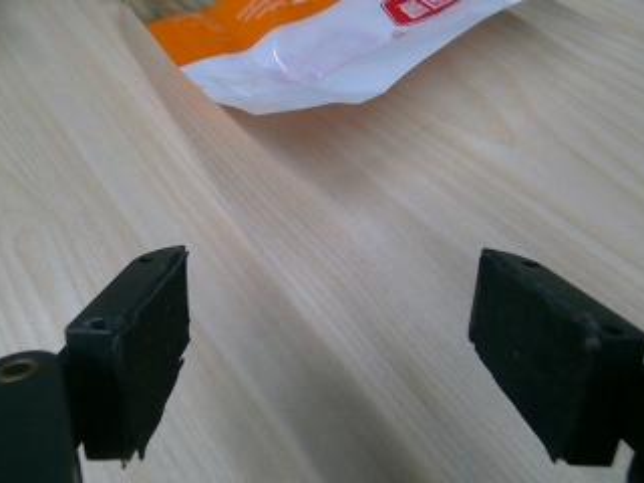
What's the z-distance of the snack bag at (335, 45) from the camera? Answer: 17.0 cm
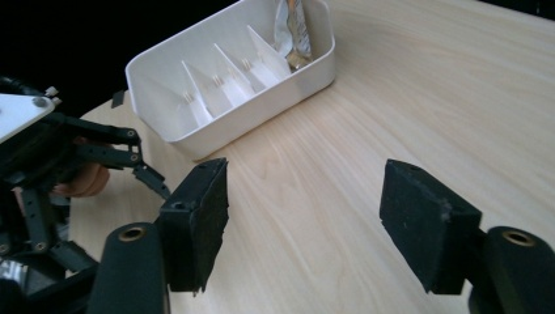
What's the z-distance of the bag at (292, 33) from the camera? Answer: 31.5 cm
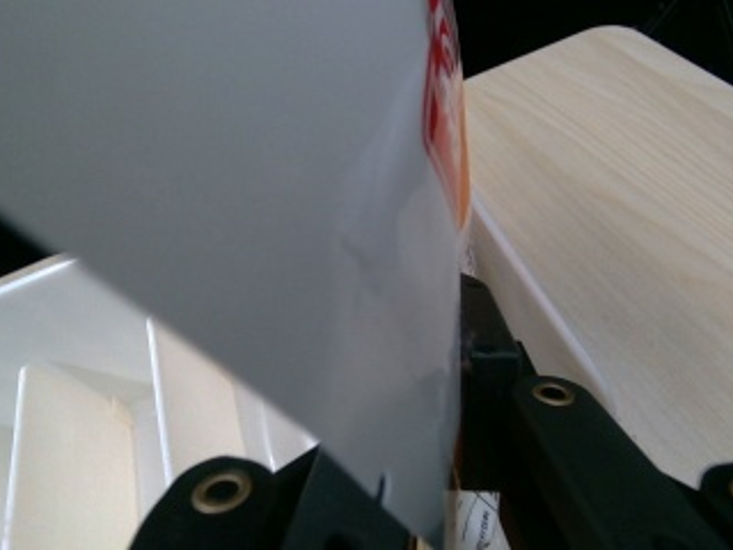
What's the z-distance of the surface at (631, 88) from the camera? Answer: 29.9 cm
